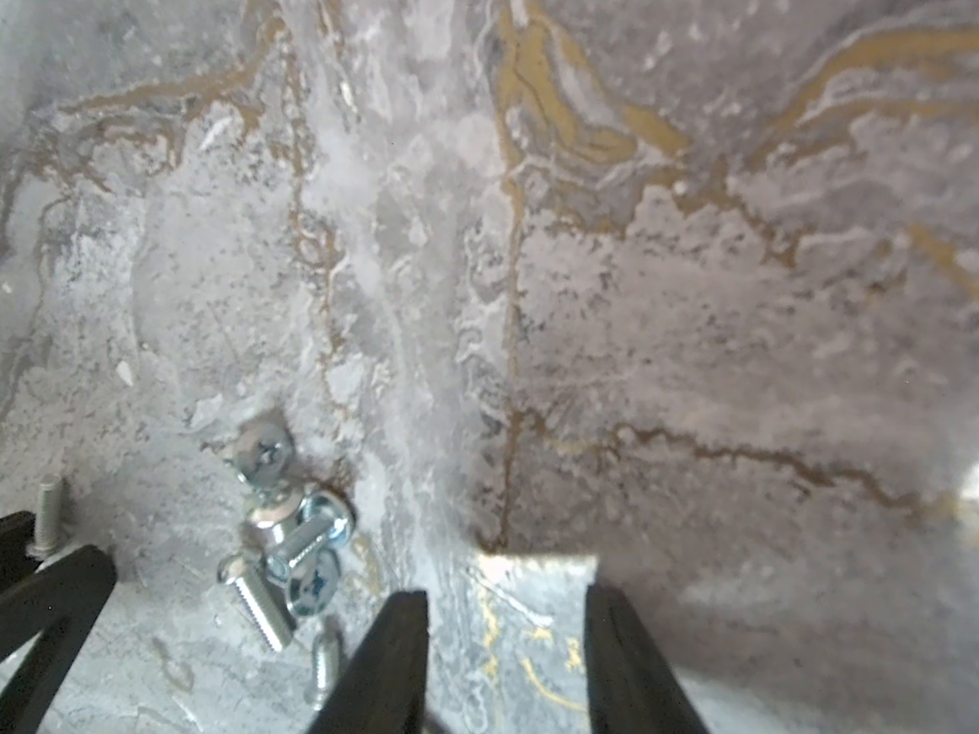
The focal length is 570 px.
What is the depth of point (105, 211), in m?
0.126
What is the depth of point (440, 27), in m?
0.084
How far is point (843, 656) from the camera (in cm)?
8.2
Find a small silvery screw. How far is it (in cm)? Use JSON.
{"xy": [237, 572], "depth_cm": 12.7}
